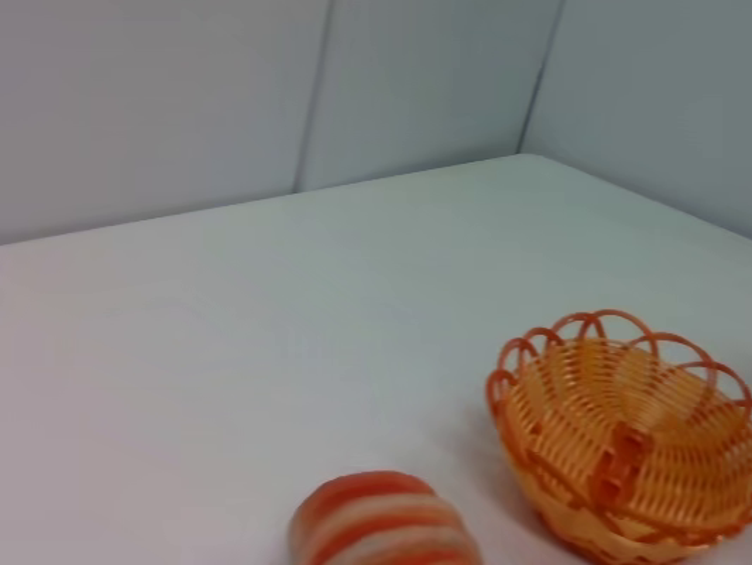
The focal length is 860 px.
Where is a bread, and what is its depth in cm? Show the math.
Location: (384, 524)
Edge pixels: (292, 517), (460, 517)
Size in pixels = 460 − 292 = 168 px
True size ≈ 5.3 cm
Depth = focal length × true size / size in pixels = 860 × 5.3 / 168 = 27.1 cm
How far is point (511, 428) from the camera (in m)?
0.347
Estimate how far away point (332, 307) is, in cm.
47.1
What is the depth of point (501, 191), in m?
0.760
